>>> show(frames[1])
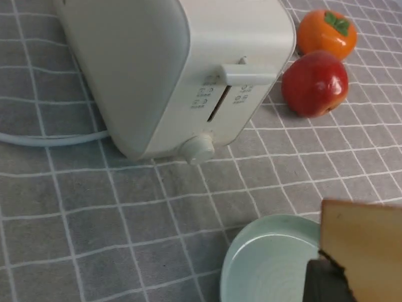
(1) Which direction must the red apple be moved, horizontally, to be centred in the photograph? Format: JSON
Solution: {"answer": "left"}
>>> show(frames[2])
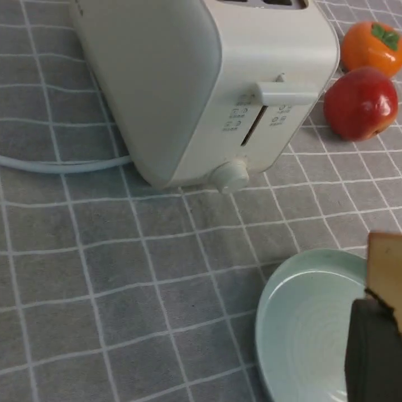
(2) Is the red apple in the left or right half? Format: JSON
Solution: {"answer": "right"}
